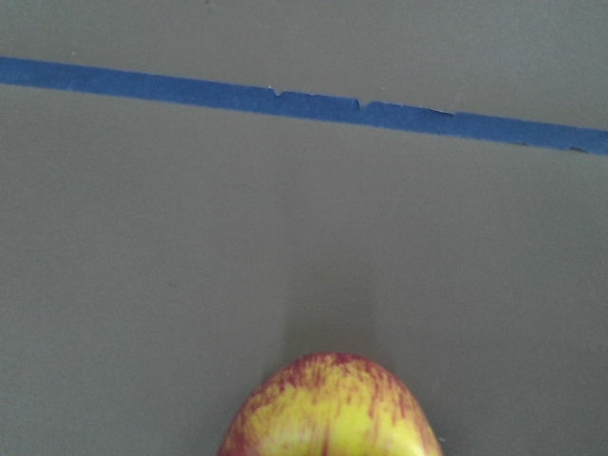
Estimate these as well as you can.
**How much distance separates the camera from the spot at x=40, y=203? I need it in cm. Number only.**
15.9

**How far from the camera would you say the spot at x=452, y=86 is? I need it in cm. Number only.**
16.7

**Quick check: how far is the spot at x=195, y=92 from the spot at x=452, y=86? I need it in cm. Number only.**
9.6

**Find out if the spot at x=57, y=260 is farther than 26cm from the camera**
no

